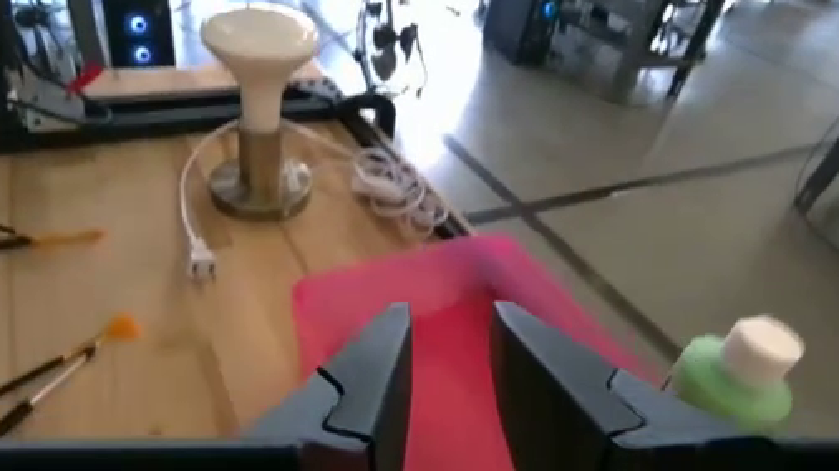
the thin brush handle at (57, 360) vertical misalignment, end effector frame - down: 15 cm
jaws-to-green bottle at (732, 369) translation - right: 14 cm, down: 9 cm, forward: 11 cm
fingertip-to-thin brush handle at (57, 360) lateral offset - left: 25 cm
